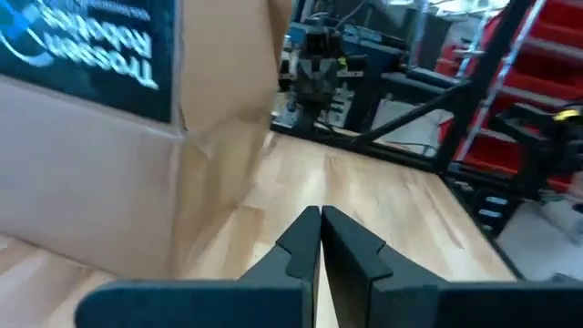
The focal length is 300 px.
pixel (365, 301) vs pixel (485, 275) nearer: Pixel (365, 301).
proximity winner pixel (198, 161) vs pixel (273, 45): Pixel (198, 161).
distance from camera to pixel (95, 136): 9 in.
distance camera to pixel (212, 92): 10 in.
sensor-to-pixel (25, 90) distance: 8 in.
range pixel (485, 275) to pixel (198, 161): 14 in.
